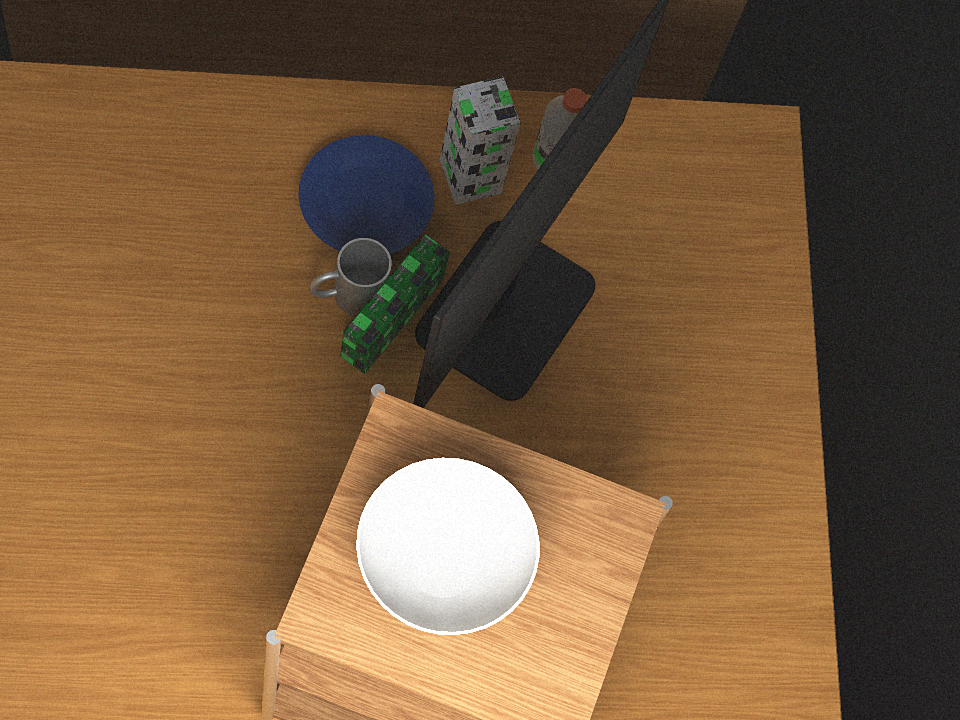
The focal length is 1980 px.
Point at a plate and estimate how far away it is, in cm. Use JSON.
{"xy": [366, 193], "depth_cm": 266.5}
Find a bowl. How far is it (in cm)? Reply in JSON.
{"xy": [447, 546], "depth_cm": 208.8}
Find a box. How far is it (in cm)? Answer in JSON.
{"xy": [479, 139], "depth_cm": 251.5}
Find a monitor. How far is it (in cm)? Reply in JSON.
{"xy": [546, 276], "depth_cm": 264.3}
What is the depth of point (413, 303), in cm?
255.9
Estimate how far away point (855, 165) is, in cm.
349.6
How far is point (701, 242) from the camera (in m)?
2.700
